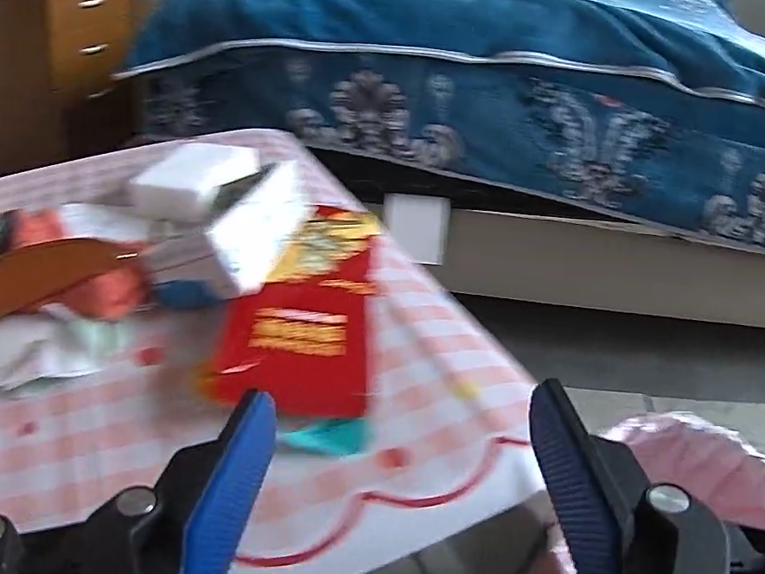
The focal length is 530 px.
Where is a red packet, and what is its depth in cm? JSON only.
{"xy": [309, 343], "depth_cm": 26.8}
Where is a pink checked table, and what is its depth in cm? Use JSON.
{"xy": [101, 447], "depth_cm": 21.3}
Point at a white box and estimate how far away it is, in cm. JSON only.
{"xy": [252, 239], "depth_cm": 29.0}
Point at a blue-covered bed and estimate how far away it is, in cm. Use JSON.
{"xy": [576, 92], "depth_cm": 60.4}
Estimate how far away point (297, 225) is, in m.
0.341
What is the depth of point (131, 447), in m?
0.217
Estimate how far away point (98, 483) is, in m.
0.196
